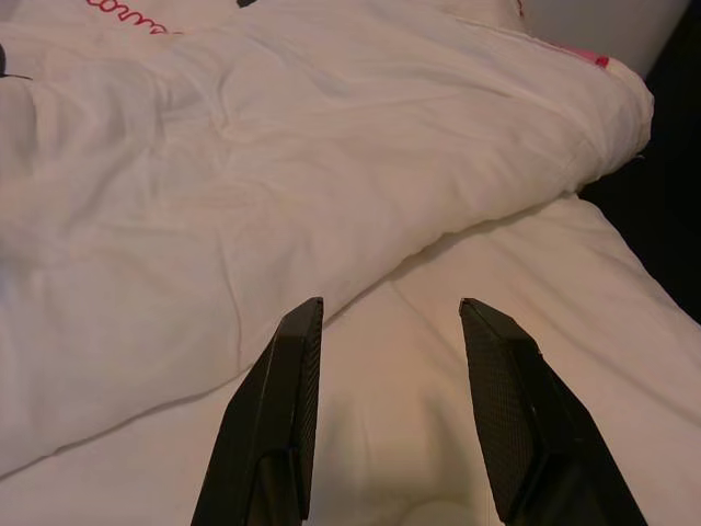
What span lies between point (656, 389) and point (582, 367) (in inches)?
1.36

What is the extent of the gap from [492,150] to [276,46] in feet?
0.781

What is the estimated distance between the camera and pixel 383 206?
279 mm

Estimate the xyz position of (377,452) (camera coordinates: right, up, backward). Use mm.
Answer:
(12, -88, -202)

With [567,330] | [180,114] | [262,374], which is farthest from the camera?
[180,114]

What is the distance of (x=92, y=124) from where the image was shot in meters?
0.320

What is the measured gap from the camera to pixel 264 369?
0.080 metres

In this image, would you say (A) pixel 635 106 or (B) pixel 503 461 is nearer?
(B) pixel 503 461

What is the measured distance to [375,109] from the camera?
0.359 m

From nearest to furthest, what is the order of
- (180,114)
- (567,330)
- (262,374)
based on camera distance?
(262,374) < (567,330) < (180,114)

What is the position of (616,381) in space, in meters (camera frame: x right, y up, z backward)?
(0.136, -0.063, -0.228)

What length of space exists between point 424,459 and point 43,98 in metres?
0.363

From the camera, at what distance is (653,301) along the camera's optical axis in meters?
0.255

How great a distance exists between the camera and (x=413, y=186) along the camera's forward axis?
29.3cm

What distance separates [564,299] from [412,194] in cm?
11.1

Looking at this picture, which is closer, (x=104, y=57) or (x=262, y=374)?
(x=262, y=374)

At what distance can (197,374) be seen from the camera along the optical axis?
20.2cm

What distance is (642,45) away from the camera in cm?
82.8

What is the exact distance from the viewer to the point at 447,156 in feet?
1.036

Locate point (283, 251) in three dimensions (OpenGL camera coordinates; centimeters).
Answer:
(-3.8, 0.4, -24.8)

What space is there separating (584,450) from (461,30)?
0.444 metres

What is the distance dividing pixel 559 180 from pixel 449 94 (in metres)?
0.112
